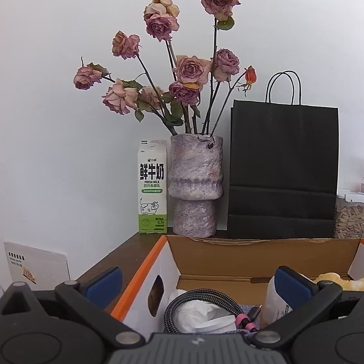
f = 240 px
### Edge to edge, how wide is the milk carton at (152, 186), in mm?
Approx. 71 mm

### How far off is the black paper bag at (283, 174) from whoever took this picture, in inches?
Approx. 20.0 in

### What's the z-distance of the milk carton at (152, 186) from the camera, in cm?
Approx. 57.3 cm

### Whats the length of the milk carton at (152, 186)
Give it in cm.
Approx. 23.3 cm

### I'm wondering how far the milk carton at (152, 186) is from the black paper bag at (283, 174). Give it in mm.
Approx. 311 mm

